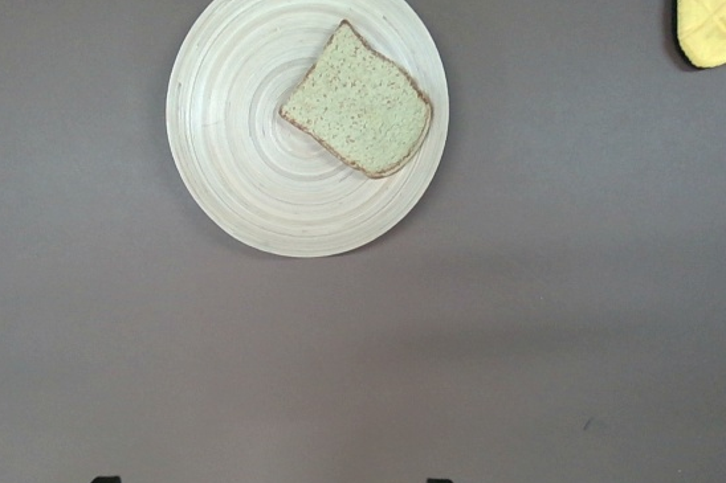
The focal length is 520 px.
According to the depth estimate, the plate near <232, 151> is 57.9 cm from the camera.
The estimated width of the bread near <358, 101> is 14.2 cm.
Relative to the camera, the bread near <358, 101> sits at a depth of 54.7 cm.
